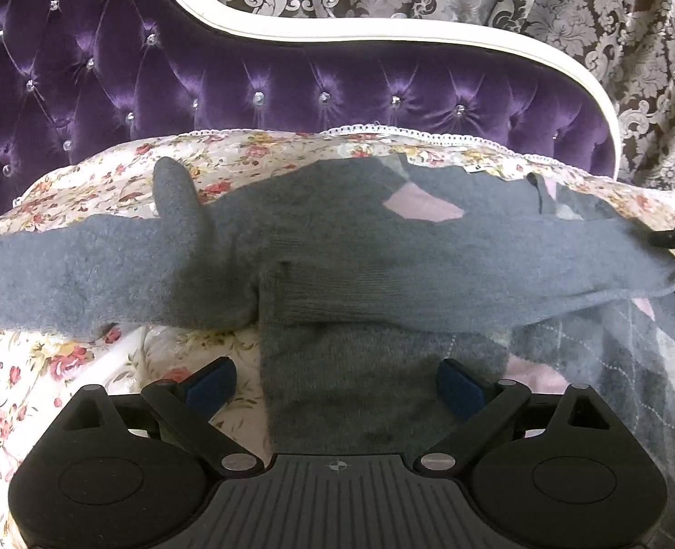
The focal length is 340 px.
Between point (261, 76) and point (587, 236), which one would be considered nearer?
point (587, 236)

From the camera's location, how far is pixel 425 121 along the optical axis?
1.341ft

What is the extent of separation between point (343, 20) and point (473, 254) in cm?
37.7

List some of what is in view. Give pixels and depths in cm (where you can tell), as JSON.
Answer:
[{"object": "grey knit sweater", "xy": [342, 255], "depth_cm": 19.2}, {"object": "cuff", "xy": [311, 298], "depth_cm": 16.0}, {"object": "patterned curtain", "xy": [635, 51]}, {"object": "floral cover", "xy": [70, 359], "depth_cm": 12.4}]

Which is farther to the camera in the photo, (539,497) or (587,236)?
(587,236)

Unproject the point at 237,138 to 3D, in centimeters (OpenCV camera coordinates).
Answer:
(-10.5, -14.5, 32.6)

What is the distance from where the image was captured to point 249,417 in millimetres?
122

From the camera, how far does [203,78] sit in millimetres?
364

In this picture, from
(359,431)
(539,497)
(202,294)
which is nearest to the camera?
(539,497)

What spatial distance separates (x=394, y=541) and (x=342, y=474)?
0.062 ft

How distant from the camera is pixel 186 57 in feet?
1.132

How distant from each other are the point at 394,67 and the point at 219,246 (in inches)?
13.92

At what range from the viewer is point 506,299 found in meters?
0.171

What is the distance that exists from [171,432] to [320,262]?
0.128 m

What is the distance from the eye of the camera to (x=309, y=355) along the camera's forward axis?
13.7 centimetres

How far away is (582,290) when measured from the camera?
0.585 ft

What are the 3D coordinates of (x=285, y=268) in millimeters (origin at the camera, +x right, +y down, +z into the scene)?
(-27, -3, 176)

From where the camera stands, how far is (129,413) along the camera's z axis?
0.077 m
